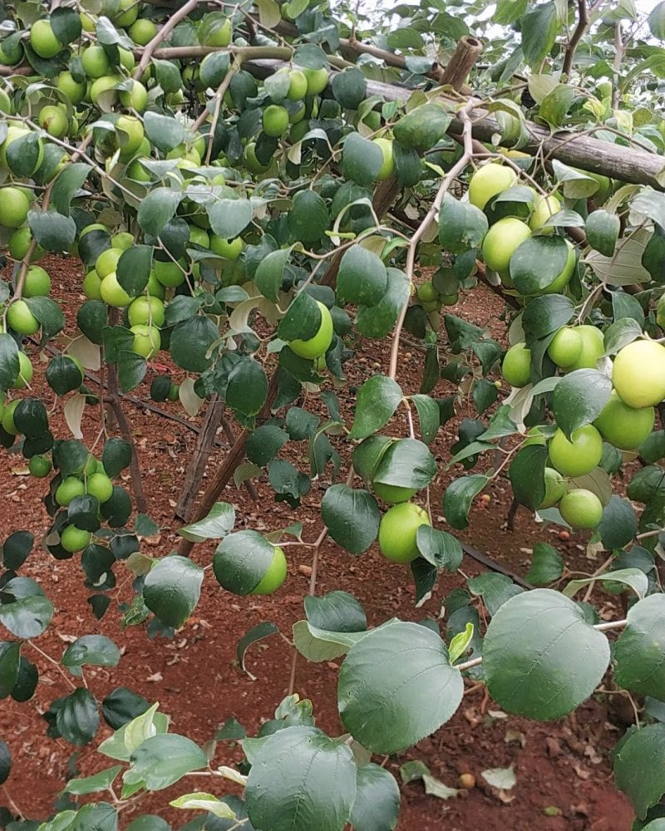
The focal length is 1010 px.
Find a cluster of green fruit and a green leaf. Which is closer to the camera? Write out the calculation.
Cluster of green fruit: pixel (606, 425), depth ≈ 70.3 cm
Green leaf: pixel (543, 655), depth ≈ 54.8 cm
Depths: 54.8 < 70.3
Closer to the camera: green leaf
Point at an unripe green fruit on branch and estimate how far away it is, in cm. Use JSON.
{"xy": [401, 532], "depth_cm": 75.0}
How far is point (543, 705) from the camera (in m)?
0.547
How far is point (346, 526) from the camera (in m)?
0.767
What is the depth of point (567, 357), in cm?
76.2
